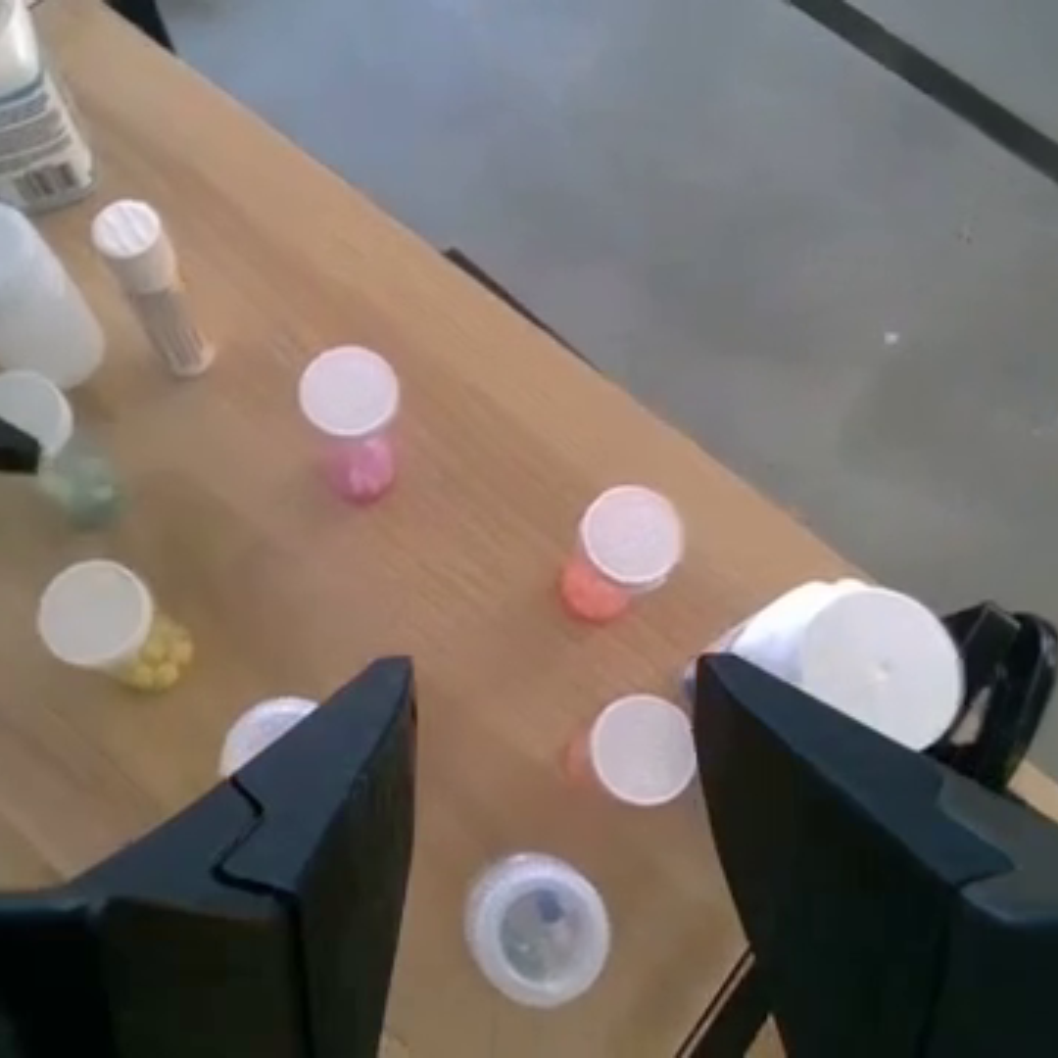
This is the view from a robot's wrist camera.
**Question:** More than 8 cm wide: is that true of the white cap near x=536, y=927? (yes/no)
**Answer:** no

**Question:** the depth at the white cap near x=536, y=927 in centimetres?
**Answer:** The distance between the lens and the white cap near x=536, y=927 is 21.9 cm.

